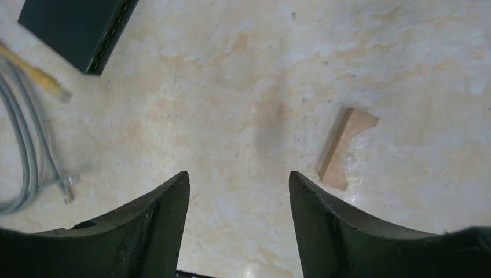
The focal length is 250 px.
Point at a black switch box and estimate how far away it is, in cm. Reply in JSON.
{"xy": [77, 25], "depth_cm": 26.3}
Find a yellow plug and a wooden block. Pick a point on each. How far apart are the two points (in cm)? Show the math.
Yellow plug: at (48, 83), depth ~ 30.7 cm
Wooden block: at (358, 121), depth ~ 22.4 cm
Difference in the image plane ~ 35.0 cm
Depth difference = 30.7 - 22.4 = 8.3 cm
Straight-line distance = sqrt(difference in the image plane**2 + depth difference**2) = sqrt(35.0**2 + 8.3**2) = 36.0 cm
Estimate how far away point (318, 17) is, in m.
0.239
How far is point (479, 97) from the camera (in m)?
0.223
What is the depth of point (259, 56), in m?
0.256
